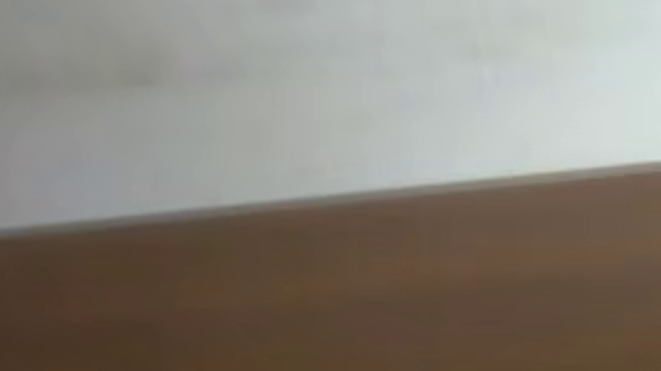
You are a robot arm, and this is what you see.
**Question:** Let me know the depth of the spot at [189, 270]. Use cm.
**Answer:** 57.9 cm

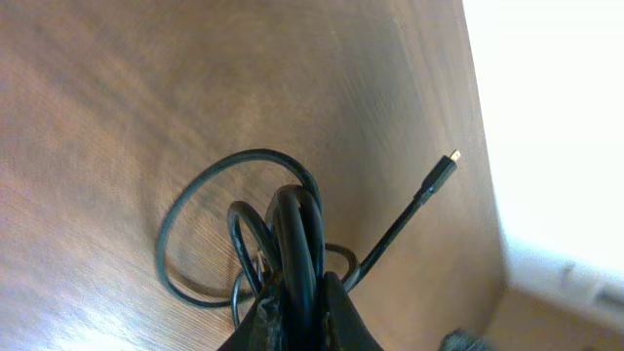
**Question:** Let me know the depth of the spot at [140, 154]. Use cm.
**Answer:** 20.8 cm

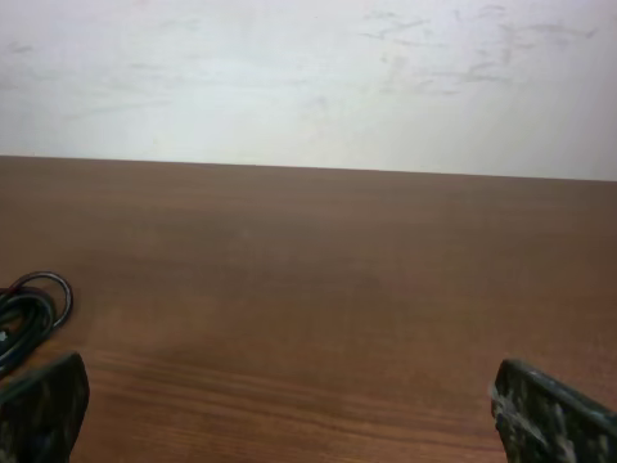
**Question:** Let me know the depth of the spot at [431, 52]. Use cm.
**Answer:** 52.7 cm

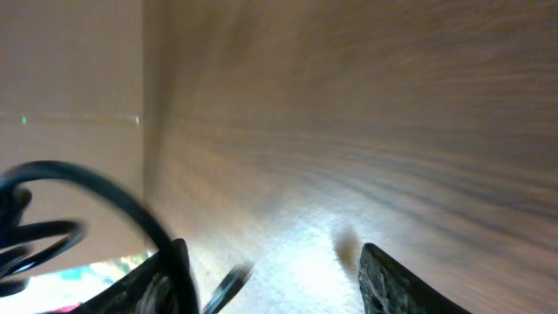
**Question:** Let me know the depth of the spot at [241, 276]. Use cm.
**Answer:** 31.2 cm

